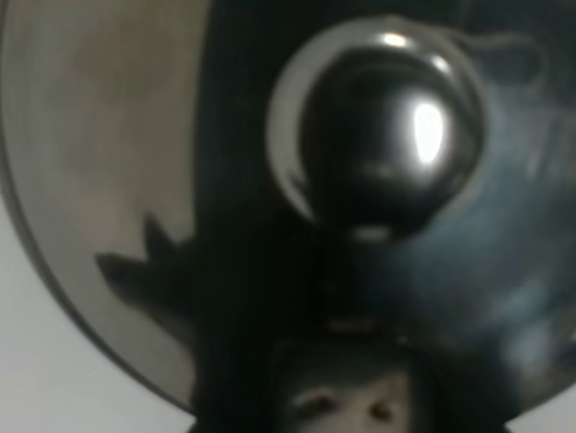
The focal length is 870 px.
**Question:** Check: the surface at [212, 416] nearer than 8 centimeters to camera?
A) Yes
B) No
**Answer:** B

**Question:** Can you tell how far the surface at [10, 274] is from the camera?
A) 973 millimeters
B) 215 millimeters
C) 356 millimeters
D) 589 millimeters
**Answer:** C

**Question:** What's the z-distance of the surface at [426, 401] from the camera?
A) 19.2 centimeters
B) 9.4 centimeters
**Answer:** B

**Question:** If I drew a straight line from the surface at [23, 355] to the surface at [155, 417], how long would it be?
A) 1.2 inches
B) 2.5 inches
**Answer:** B

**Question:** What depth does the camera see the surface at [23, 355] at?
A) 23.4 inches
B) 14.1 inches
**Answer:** B

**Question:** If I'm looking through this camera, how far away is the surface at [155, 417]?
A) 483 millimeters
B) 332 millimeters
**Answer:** B

